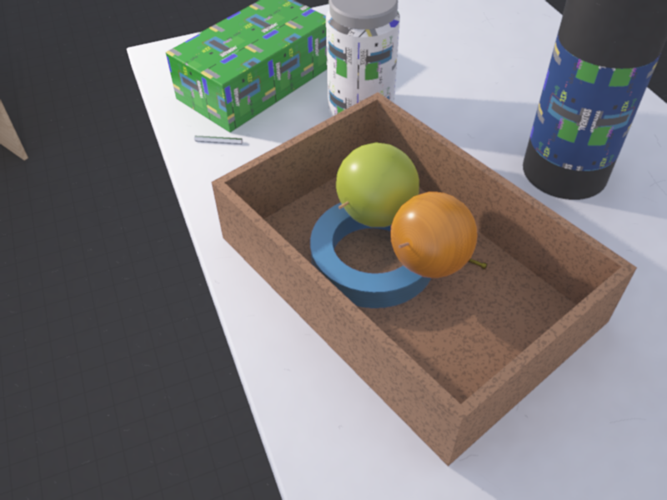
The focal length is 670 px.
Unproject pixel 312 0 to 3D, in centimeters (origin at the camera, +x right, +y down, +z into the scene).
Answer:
(-8.7, -102.0, 273.3)

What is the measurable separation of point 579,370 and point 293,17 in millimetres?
507

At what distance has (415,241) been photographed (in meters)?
0.536

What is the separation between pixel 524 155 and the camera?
707 mm

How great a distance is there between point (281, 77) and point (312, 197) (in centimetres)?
17.5

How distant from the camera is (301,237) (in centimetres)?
64.5

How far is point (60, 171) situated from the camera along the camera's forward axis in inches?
81.95

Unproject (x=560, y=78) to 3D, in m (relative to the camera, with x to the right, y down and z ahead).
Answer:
(0.203, -0.153, 0.597)

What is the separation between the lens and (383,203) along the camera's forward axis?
1.869ft

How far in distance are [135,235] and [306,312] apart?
56.71 inches

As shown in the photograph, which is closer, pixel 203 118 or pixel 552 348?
pixel 552 348

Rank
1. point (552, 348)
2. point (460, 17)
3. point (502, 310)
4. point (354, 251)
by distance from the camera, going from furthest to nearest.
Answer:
point (460, 17)
point (354, 251)
point (502, 310)
point (552, 348)

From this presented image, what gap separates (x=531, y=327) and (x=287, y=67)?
15.92 inches

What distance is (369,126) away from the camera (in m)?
0.686

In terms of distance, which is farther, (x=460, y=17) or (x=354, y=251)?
(x=460, y=17)

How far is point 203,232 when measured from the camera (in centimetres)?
65.5

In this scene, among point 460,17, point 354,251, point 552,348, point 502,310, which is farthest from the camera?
point 460,17

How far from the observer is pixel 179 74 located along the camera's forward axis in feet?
2.466

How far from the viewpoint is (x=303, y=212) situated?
66.6 centimetres

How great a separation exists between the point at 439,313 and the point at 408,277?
42 millimetres

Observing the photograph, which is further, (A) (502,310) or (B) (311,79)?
(B) (311,79)

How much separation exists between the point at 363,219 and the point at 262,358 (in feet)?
0.488

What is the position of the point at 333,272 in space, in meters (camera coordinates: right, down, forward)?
(0.000, 0.020, 0.585)
